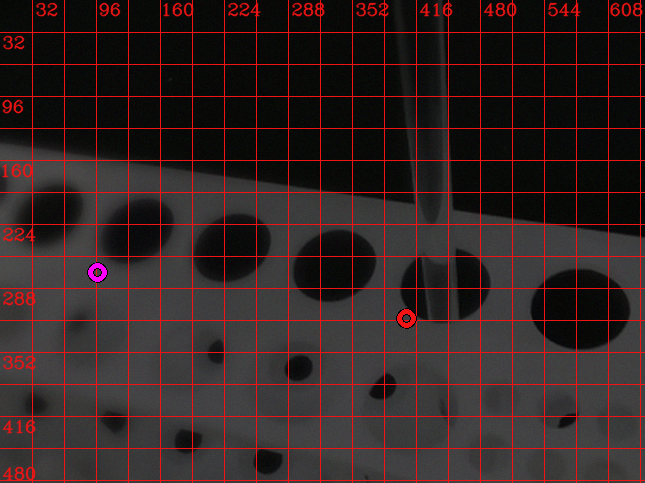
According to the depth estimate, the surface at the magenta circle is 28 cm from the camera.
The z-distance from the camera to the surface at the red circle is 25 cm.
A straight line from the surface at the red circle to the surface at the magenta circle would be 9 cm long.
